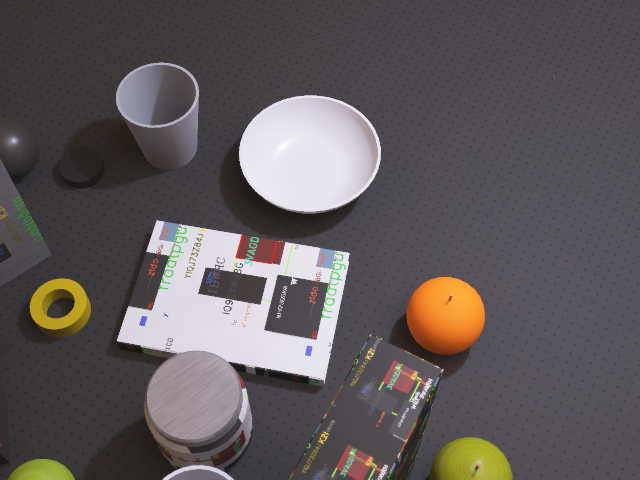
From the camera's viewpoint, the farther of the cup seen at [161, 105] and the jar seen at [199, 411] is the cup.
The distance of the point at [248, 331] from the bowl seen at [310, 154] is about 22.5 cm.
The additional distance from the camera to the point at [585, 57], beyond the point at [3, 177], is 26.2 cm.
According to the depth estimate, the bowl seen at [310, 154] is 98.6 cm from the camera.
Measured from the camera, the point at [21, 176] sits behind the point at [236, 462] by 14.0 cm.
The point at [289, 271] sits 89.7 cm from the camera.
